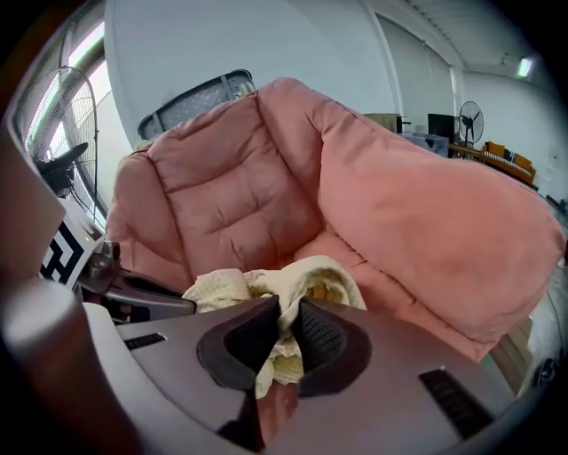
### What's the camera depth reading for the surface at 224,151? Tell me briefly.
Approximately 322 mm.

### distance from camera to the surface at 239,259? Tell me briefly.
About 320 mm.

### Any idea how far the surface at 239,259 is from the surface at 318,240? Tell me briefly.
It comes to 200 mm.

### Depth to the surface at 318,240, please. Tell me briefly.
About 315 mm from the camera.

### What's the camera's distance to the surface at 377,256? Tell me briefly.
Roughly 177 mm from the viewpoint.

